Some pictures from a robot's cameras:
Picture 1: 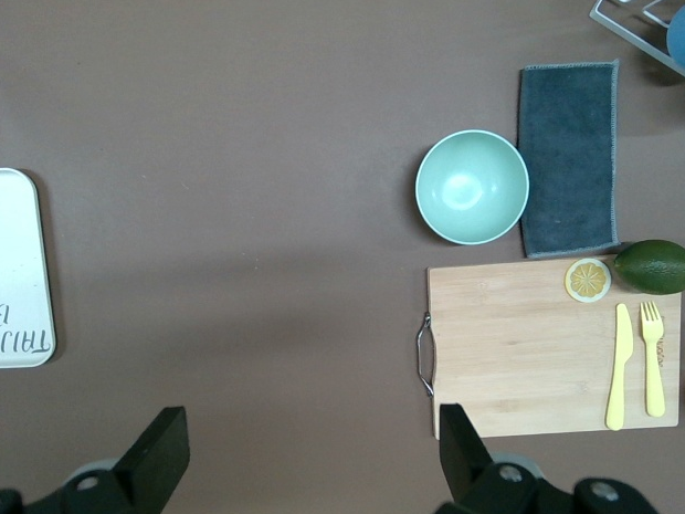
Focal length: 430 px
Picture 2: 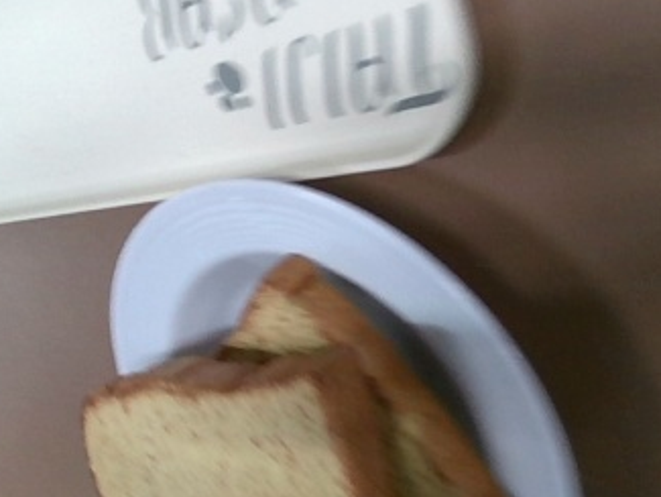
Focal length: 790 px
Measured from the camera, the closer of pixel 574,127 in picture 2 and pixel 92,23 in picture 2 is pixel 574,127 in picture 2.
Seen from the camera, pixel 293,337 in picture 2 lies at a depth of 274 millimetres.
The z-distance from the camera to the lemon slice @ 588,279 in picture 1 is 549 millimetres.
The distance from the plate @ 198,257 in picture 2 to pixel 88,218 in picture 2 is 110 millimetres.
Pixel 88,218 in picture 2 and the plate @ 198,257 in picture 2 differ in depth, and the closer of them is the plate @ 198,257 in picture 2.
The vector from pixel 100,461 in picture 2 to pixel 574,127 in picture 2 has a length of 224 millimetres.
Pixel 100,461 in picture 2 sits 320 millimetres from the camera.
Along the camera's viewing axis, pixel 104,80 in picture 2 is 345 millimetres out.
